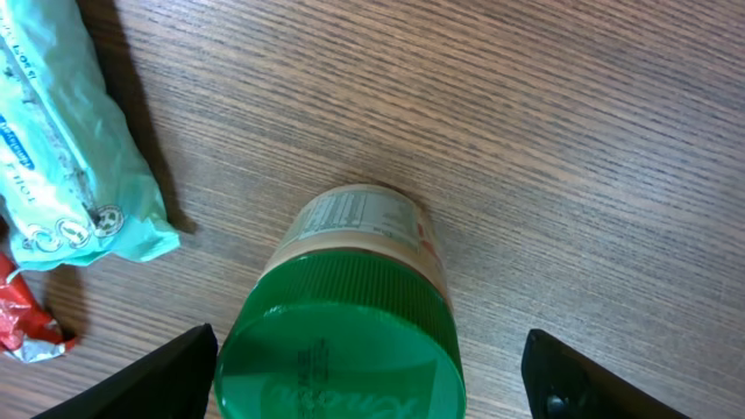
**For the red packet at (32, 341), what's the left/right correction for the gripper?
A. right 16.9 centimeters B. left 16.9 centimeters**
B

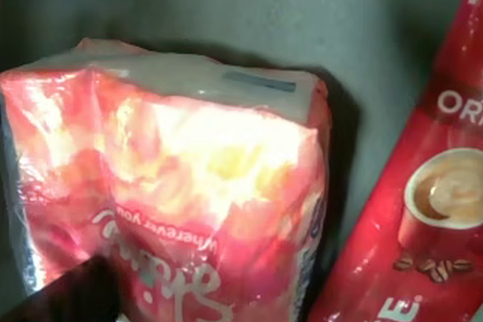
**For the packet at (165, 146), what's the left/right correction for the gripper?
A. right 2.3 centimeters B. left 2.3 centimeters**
B

